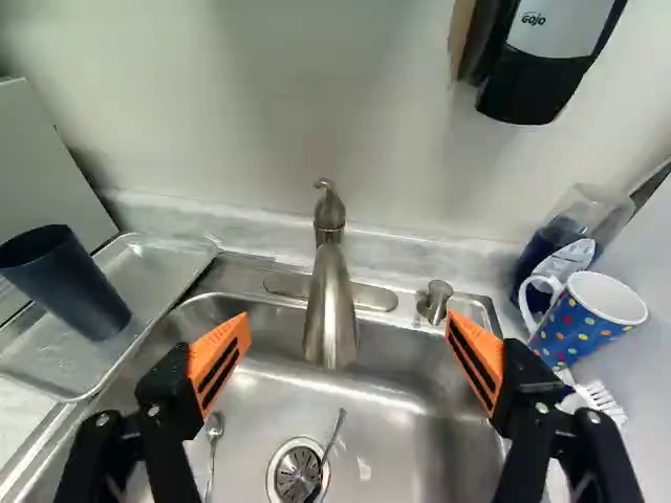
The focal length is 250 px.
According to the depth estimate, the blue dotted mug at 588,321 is 30.2cm from the camera.
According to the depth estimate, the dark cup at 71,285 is 32.5cm from the camera.
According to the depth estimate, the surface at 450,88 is 33.4cm from the camera.
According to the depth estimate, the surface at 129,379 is 37.4cm from the camera.
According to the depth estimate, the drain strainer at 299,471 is 45.3cm from the camera.
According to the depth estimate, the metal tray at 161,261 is 53.2cm from the camera.
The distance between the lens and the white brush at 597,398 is 30.9cm.
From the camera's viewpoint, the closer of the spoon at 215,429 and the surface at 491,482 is the surface at 491,482.
